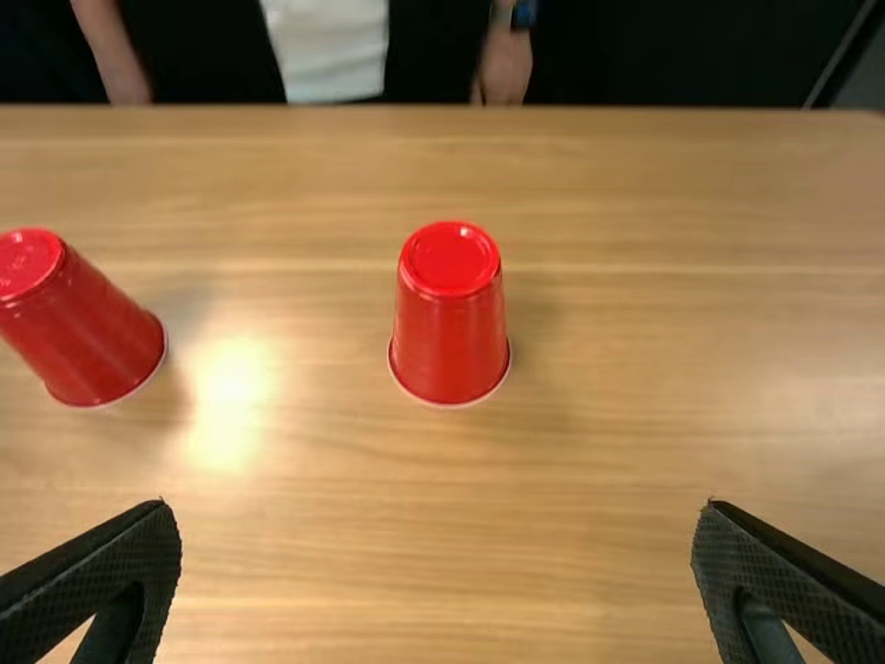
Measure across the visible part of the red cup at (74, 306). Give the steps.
Actual size: about 7.7 cm
Endpoints: (28, 363), (101, 274)
Apparent size = sqrt((101 - 28)^2 + (363 - 274)^2) = 115 px
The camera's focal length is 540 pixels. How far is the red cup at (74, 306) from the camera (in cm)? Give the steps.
Distance = focal length * actual size / apparent size = 540 * 7.7 / 115 = 36.2 cm
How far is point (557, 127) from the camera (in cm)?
57.8
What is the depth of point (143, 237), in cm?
50.3
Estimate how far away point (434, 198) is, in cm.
52.2
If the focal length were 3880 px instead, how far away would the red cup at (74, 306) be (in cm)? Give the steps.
Distance = focal length * actual size / apparent size = 3880 * 7.7 / 115 = 259.8 cm
